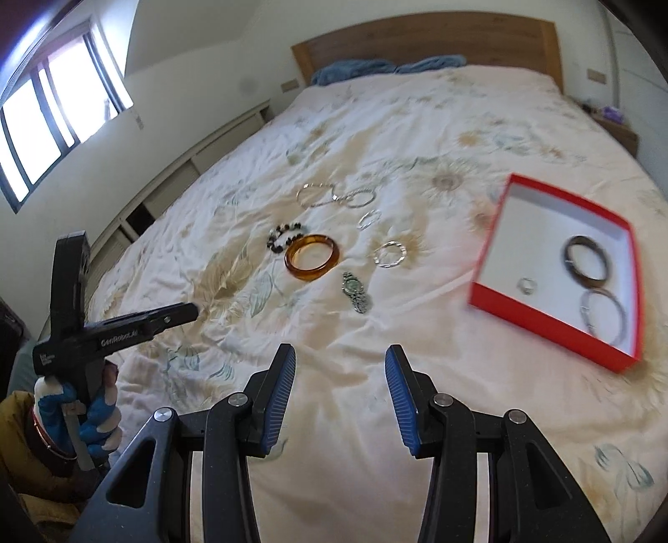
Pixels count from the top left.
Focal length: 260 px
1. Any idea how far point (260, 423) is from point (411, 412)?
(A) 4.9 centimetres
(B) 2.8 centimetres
A
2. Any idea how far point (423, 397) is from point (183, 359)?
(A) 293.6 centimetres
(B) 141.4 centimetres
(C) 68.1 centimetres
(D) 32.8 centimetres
D
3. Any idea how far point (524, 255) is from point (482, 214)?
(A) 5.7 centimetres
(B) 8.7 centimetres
B
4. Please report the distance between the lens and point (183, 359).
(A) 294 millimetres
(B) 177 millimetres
A
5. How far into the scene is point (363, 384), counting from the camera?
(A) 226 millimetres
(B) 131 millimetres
A
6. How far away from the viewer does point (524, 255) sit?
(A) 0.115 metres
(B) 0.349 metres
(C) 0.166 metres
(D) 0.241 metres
D
